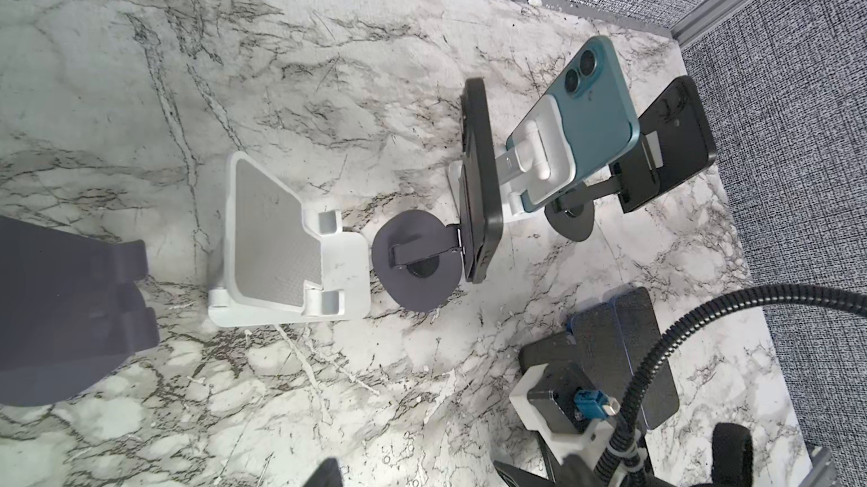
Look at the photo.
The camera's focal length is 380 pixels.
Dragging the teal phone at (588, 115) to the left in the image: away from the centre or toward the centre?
toward the centre

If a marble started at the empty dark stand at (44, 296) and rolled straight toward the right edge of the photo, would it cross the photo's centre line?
yes

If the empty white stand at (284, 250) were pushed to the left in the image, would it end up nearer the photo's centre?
no

